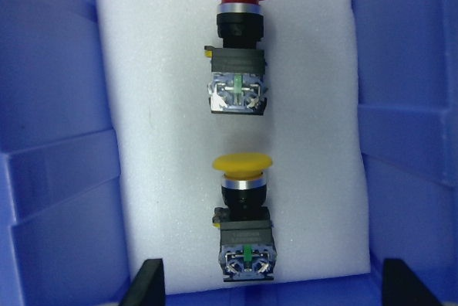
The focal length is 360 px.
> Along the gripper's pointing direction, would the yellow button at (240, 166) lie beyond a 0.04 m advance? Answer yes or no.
Yes.
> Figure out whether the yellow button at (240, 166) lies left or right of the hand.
Left.
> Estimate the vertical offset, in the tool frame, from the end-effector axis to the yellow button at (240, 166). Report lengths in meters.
Up 0.032 m.
